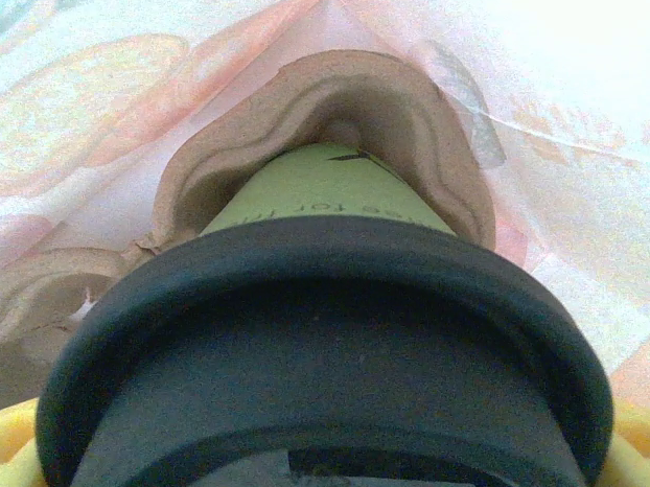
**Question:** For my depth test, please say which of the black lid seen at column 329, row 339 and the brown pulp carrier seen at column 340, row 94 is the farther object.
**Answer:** The brown pulp carrier

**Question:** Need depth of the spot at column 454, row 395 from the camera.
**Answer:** 0.049 m

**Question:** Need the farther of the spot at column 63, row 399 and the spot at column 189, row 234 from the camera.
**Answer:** The spot at column 189, row 234

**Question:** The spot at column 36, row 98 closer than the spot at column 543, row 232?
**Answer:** Yes

